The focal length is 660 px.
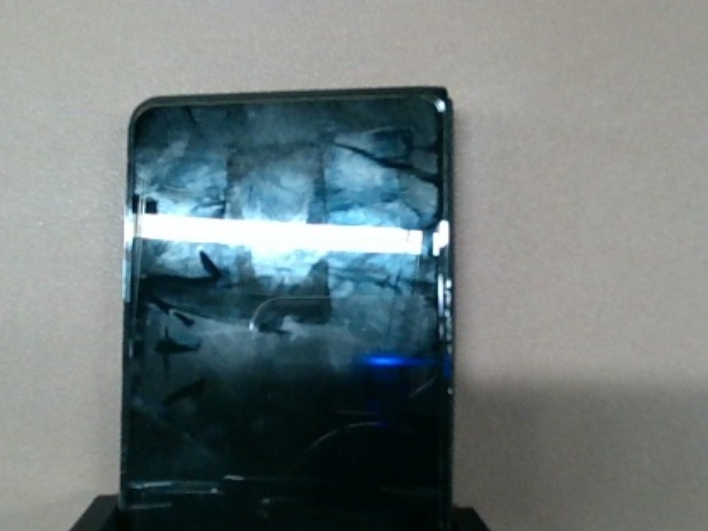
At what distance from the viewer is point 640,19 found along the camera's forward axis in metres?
0.154

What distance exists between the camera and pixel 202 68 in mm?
159

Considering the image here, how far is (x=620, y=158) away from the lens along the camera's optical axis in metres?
0.152

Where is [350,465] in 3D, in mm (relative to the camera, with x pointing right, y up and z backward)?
(-1, -42, -135)

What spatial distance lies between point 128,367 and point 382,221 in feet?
0.209

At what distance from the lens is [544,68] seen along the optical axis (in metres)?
0.154

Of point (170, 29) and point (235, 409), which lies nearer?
point (235, 409)

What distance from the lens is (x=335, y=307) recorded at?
0.139 metres

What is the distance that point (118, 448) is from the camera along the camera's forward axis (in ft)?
0.504

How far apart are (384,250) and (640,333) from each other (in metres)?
0.062

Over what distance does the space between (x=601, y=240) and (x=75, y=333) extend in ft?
0.413

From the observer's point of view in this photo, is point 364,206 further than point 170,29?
No

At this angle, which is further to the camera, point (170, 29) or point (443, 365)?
point (170, 29)

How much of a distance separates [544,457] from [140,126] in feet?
0.385

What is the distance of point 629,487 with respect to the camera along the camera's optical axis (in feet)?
0.480

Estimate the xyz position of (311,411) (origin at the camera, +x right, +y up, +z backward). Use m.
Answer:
(-0.009, -0.031, -0.137)

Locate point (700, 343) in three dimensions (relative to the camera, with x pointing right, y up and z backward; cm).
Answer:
(7.7, -1.8, -14.8)

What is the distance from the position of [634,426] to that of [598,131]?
2.66 inches

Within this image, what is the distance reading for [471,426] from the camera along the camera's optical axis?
149mm

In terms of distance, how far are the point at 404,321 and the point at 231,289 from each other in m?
0.038

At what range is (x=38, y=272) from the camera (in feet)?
0.519
